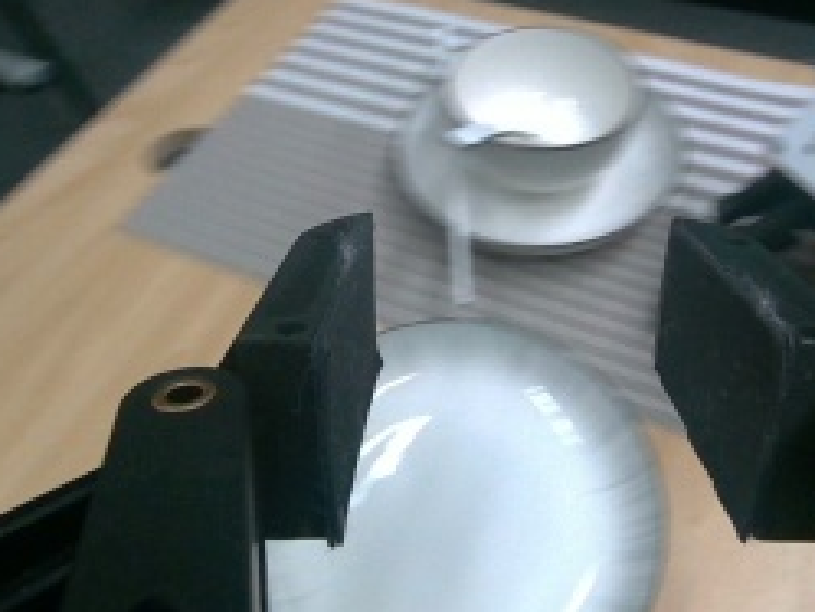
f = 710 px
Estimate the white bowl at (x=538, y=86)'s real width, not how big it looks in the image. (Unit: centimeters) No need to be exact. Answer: 11 centimeters
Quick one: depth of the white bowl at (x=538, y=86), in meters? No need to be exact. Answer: 0.46 meters
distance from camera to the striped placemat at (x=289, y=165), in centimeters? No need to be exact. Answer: 49 centimeters
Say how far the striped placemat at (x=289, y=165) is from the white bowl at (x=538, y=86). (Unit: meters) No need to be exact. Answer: 0.18 meters
